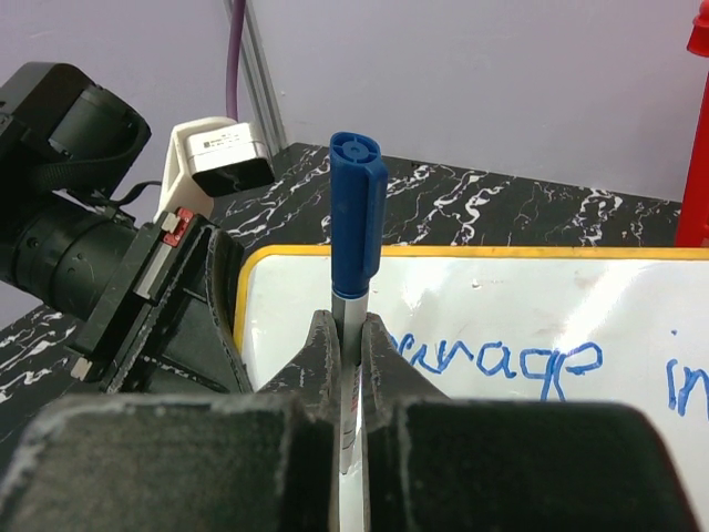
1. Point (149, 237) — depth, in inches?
8.5 in
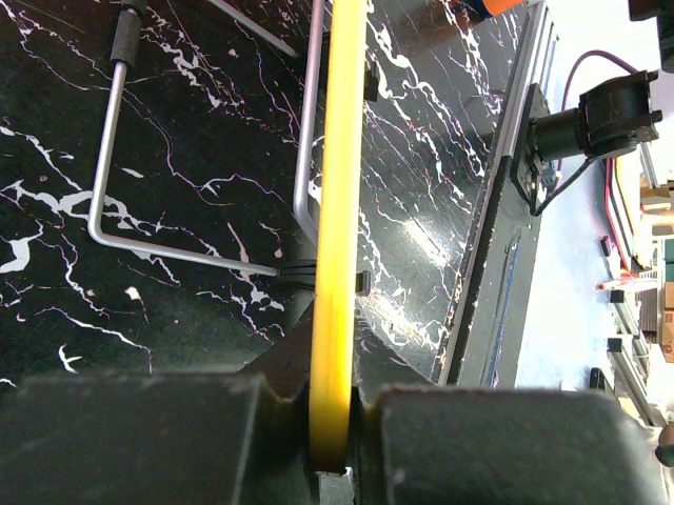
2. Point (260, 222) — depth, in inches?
10.0 in
